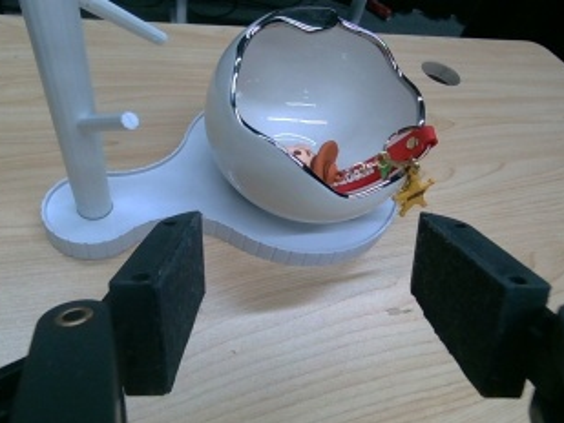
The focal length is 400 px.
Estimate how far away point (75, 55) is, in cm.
16.3
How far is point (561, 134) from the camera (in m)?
0.445
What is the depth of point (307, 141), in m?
0.296
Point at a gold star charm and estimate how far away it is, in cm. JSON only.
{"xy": [409, 196], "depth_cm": 24.2}
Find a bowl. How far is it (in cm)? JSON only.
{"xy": [313, 104], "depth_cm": 29.0}
